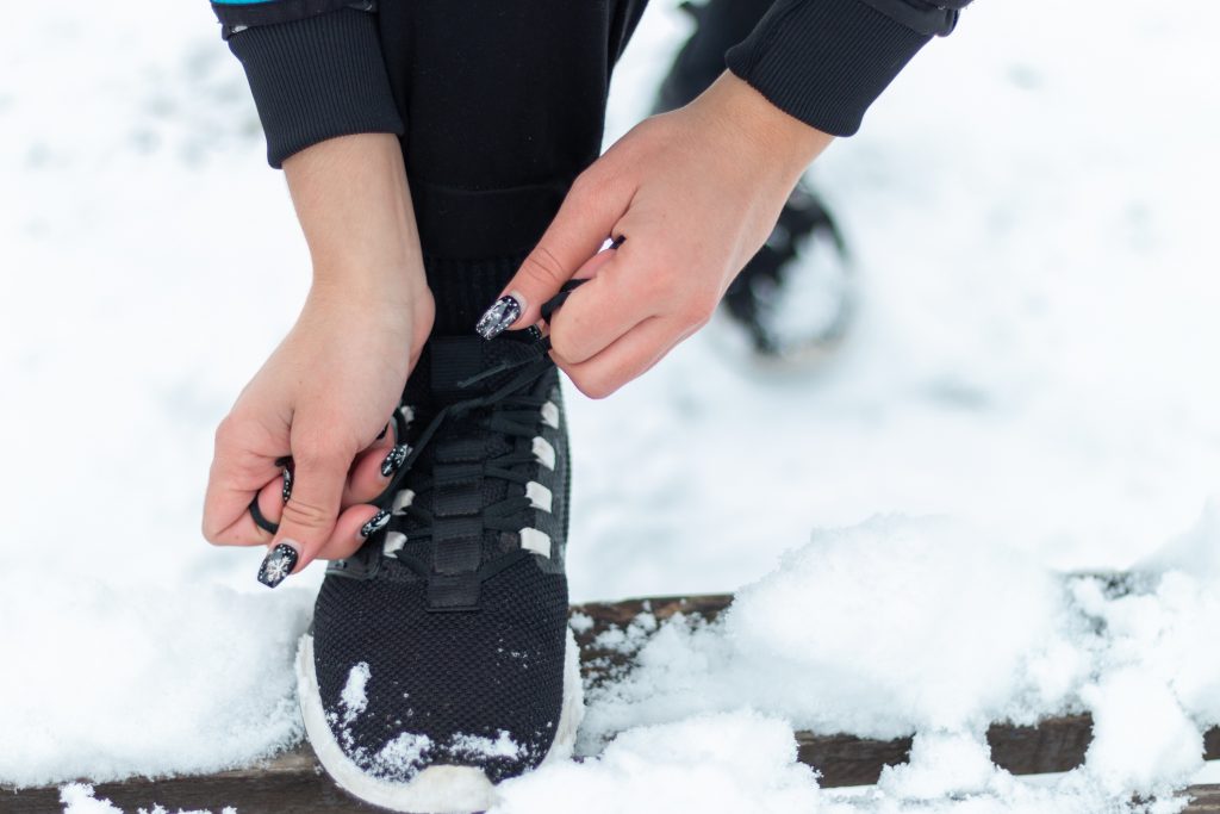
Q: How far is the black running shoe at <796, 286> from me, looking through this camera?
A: 106 cm
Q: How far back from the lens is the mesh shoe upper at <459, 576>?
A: 73 cm
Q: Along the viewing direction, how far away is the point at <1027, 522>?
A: 95 cm
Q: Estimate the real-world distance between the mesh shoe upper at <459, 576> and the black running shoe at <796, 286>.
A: 41 cm
